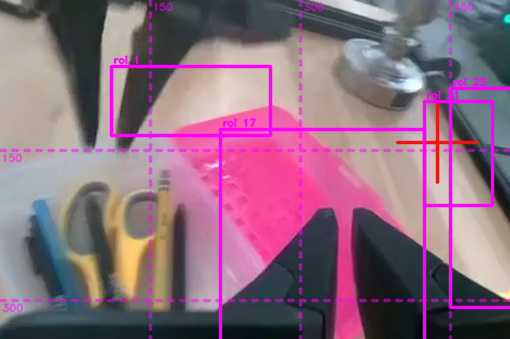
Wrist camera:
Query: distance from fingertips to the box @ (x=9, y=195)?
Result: 26.0 cm
